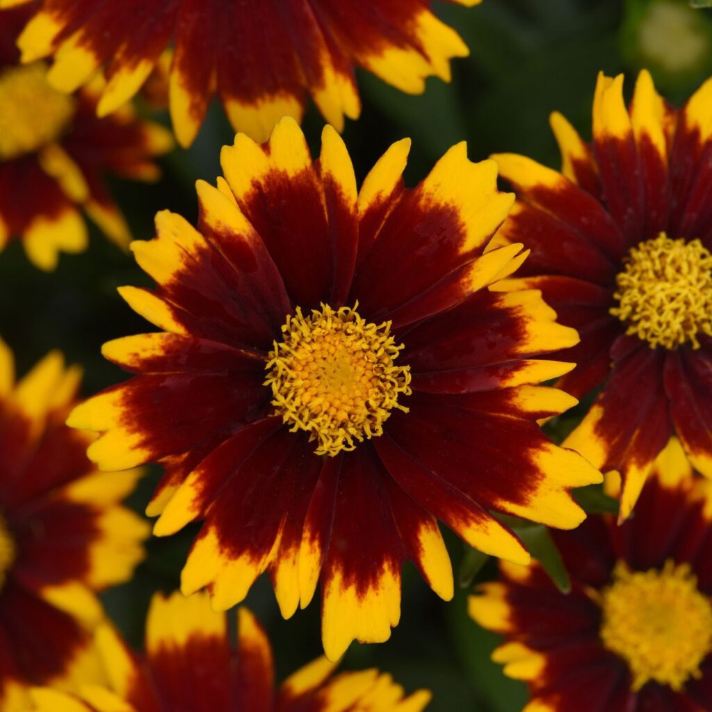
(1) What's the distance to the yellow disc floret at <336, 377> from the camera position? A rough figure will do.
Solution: Approximately 14 centimetres
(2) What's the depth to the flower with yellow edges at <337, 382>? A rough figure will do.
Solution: Approximately 14 centimetres
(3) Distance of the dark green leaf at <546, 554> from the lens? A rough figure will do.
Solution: Approximately 14 centimetres
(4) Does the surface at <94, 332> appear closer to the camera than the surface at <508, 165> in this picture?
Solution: No
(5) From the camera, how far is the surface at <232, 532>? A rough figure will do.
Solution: Approximately 13 centimetres
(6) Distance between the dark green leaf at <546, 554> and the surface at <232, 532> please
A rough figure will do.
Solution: Approximately 3 centimetres
